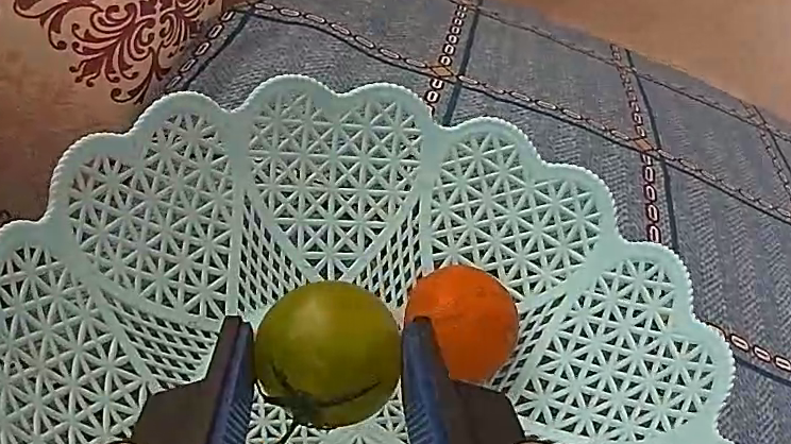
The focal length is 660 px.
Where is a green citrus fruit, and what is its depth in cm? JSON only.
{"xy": [327, 365], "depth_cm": 11.8}
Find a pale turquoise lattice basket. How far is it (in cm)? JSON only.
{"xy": [140, 244], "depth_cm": 20.4}
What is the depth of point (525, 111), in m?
0.347
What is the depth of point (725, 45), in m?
0.965
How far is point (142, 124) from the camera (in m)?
0.204
